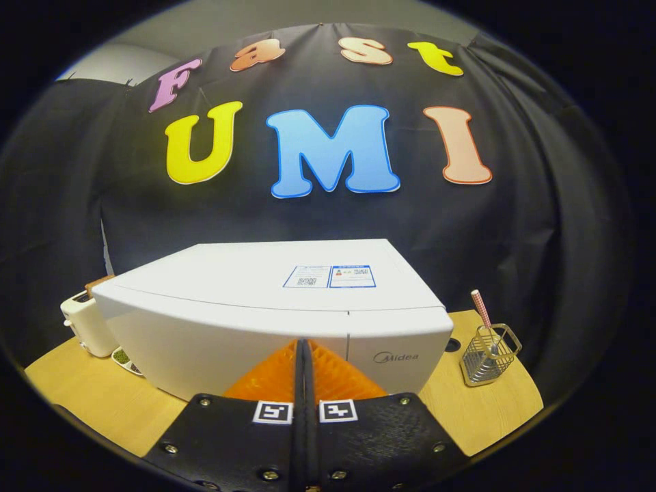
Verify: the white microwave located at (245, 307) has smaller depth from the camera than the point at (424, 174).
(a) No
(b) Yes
(b) Yes
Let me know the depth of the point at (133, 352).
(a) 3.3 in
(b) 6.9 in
(b) 6.9 in
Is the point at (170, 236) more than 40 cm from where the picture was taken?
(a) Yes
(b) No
(a) Yes
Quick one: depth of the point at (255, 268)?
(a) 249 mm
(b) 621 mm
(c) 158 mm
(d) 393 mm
(a) 249 mm
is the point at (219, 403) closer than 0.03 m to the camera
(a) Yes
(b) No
(b) No
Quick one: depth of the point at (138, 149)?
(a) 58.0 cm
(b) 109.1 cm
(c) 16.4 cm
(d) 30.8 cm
(a) 58.0 cm
